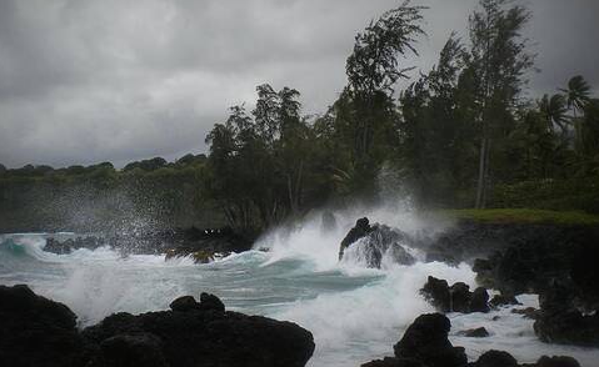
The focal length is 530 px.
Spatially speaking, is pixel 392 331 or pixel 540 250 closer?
pixel 392 331

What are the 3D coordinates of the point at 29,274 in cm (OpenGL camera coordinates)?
(-1167, -392, -2246)

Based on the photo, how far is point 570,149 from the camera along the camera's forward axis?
1824 inches

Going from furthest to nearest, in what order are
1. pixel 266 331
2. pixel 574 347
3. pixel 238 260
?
pixel 238 260 > pixel 574 347 > pixel 266 331

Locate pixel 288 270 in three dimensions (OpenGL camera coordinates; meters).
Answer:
(-0.51, -3.83, -23.58)

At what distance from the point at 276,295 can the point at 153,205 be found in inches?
2420

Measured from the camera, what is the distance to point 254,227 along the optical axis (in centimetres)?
4439

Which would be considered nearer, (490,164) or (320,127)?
(490,164)

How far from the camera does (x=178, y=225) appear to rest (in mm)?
68632

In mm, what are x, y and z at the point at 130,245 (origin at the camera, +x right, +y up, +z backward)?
(-14479, -5313, -45040)

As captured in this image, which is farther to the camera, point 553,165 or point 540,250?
point 553,165

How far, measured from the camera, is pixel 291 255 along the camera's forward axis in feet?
101

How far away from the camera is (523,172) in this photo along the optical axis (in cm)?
4343

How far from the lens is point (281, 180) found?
41.8 meters

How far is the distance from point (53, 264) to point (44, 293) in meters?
16.5

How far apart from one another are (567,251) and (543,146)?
31.8 metres

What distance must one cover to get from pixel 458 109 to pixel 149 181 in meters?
52.9

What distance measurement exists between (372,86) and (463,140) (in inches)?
275

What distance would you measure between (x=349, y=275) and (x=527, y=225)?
7.18 m

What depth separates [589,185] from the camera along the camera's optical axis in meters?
25.9

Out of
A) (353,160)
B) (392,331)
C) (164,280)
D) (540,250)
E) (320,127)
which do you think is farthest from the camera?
(320,127)

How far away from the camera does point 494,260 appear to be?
18851mm

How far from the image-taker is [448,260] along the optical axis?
2233 centimetres
